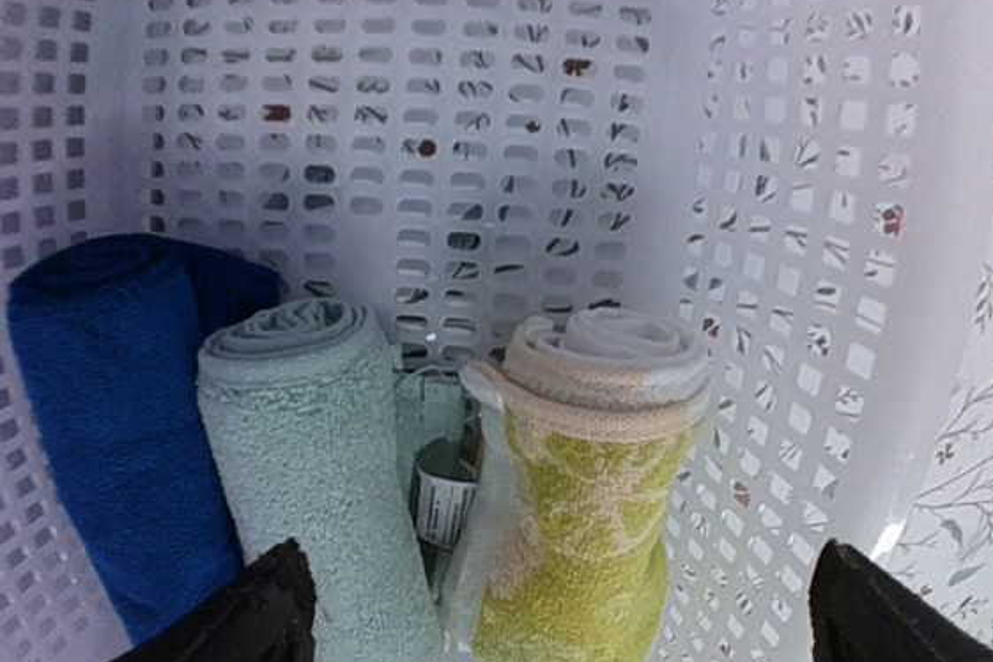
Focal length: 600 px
[request] Would the towel at <112, 315> need to be moved right to sit directly in line with the unmoving gripper?
A: Yes
B: No
[reply] A: Yes
[request] Is the cloth at <604, 395> positioned on the right or on the left of the towel at <112, 315>, as seen in the image?
A: right
B: left
[reply] A: right
